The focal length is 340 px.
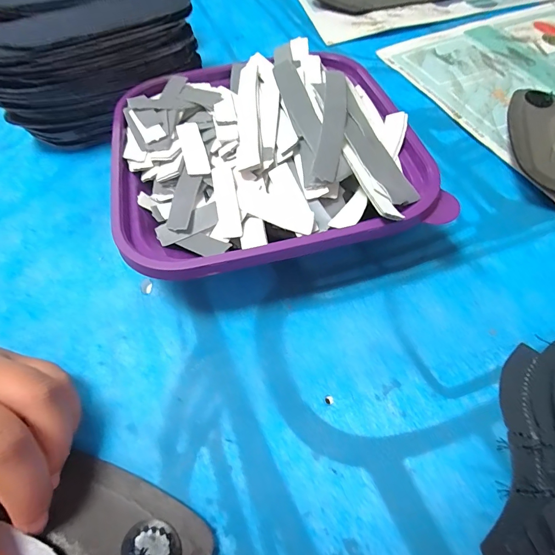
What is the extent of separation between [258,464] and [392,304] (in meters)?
0.11

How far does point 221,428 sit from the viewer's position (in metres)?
0.17

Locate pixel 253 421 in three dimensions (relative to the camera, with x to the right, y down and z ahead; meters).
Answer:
(-0.012, 0.069, 0.165)

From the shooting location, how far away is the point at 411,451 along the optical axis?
156 millimetres

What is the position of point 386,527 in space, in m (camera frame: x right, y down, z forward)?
(0.045, 0.103, 0.142)

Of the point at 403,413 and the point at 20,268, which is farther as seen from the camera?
the point at 20,268

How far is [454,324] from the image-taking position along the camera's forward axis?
7.26 inches

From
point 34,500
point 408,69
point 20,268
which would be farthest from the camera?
point 408,69

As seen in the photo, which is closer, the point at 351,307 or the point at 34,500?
the point at 34,500

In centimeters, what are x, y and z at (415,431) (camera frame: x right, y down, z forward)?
(6.5, 7.2, 16.1)

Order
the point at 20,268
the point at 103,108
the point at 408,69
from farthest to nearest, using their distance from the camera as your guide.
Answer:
the point at 408,69, the point at 103,108, the point at 20,268

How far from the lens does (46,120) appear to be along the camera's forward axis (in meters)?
0.27

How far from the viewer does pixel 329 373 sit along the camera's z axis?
175mm

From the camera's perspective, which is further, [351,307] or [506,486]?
[351,307]

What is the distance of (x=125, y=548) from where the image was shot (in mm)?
136

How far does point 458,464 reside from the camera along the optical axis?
15.2 centimetres

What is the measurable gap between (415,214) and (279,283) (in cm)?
8.4

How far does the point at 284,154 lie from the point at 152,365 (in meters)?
0.14

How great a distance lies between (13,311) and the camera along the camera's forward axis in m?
0.20

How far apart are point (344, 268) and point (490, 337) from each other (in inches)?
3.38

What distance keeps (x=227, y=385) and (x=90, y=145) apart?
9.32 inches

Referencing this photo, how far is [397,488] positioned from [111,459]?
0.13 metres

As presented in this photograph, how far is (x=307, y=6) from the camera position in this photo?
41.2 centimetres
